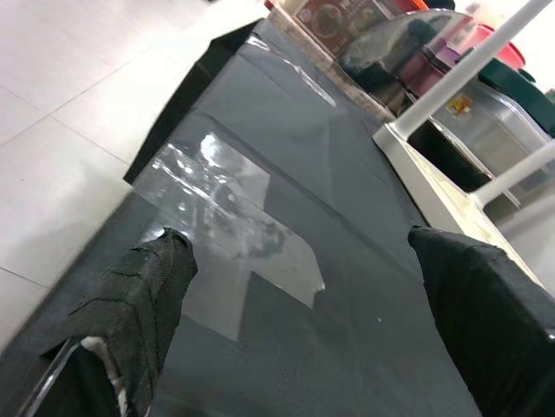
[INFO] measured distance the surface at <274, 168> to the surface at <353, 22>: 37.1 in.
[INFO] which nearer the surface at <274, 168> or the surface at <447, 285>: The surface at <447, 285>.
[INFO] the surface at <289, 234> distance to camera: 9.4 in.
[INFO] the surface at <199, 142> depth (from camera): 9.7 in.
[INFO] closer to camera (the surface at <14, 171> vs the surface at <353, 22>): The surface at <14, 171>.
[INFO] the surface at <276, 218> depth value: 9.5 in.
